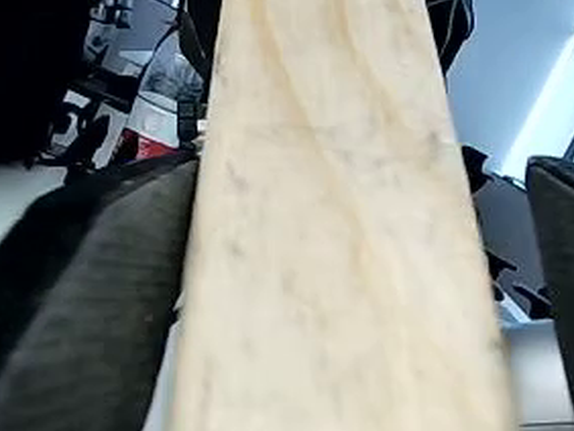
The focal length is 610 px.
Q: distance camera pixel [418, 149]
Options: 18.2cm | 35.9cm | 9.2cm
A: 9.2cm
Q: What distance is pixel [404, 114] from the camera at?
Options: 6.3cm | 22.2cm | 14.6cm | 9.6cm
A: 9.6cm
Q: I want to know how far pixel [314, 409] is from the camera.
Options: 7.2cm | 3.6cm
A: 7.2cm
